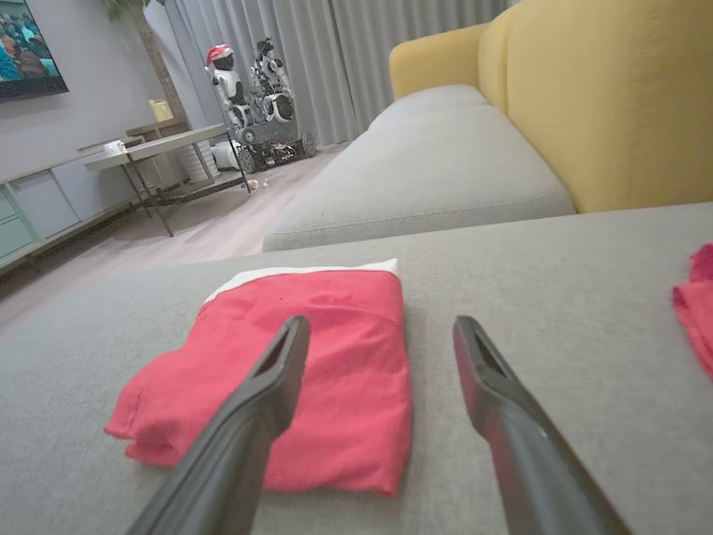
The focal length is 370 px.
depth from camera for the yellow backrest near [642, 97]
16.9 inches.
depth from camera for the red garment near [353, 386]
7.4 inches.
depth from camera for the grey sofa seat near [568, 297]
9.8 inches.
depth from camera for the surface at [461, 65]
97.7 inches.
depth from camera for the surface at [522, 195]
22.9 inches.
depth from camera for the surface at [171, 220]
94.7 inches.
